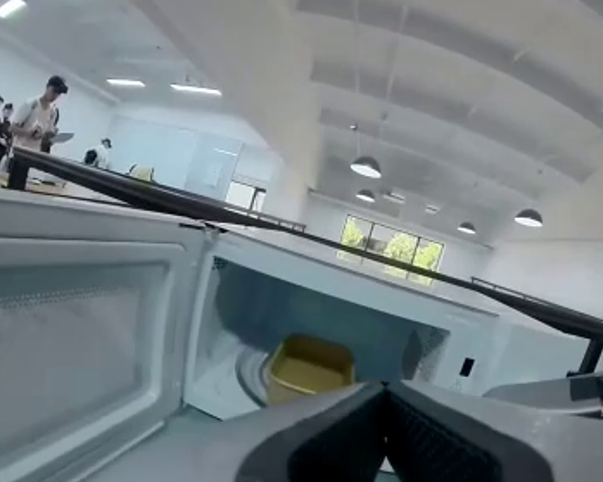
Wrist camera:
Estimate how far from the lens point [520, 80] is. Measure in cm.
It's 234.4 centimetres away.
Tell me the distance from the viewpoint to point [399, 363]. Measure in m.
Estimated at 0.459 metres.
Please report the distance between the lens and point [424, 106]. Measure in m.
3.796 metres.
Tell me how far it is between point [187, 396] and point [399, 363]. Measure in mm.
roughly 377 millimetres
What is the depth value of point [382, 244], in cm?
About 600.2 centimetres.
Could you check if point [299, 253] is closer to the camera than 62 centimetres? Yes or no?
yes
